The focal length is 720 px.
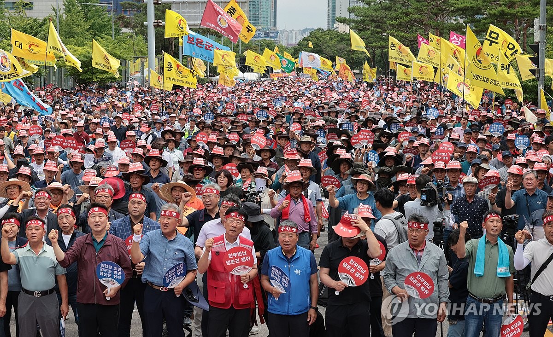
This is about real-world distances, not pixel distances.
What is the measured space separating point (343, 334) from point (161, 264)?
172cm

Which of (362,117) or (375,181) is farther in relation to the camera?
(362,117)

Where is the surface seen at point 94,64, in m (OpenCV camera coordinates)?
(-6.52, -3.73, 25.84)

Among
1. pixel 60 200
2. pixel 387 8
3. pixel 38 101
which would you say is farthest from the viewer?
pixel 387 8

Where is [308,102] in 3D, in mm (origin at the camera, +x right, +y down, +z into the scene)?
(1418, -2929, 31984)

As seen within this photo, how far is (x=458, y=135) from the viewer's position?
580 inches

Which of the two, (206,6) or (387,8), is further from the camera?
(387,8)

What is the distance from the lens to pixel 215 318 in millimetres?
6363

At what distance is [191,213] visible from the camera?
25.4 feet

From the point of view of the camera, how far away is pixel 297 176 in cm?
818

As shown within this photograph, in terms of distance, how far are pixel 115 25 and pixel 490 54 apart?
6525 centimetres

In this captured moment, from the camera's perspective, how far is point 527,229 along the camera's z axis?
8102 mm

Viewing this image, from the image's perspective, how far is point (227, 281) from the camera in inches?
250

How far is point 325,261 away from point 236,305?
0.87 metres

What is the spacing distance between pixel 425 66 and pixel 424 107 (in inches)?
68.9

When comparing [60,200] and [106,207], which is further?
[60,200]

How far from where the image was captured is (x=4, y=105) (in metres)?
25.4

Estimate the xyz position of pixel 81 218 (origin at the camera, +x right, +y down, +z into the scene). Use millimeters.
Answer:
(-2129, 547, 7898)

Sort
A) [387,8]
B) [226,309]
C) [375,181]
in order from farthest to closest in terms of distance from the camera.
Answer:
1. [387,8]
2. [375,181]
3. [226,309]

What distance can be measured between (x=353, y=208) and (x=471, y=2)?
40891mm

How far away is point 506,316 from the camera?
6.38 metres

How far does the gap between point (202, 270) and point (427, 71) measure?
2421 centimetres

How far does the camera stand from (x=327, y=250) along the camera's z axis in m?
6.33
